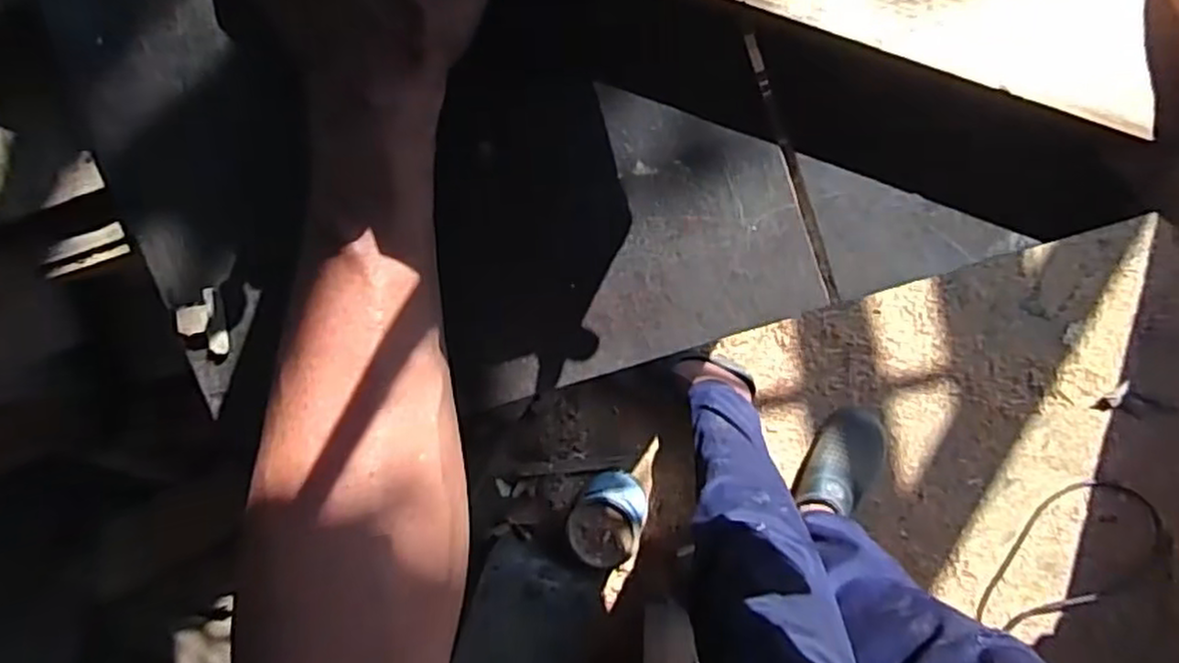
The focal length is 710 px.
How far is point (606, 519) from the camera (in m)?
1.095
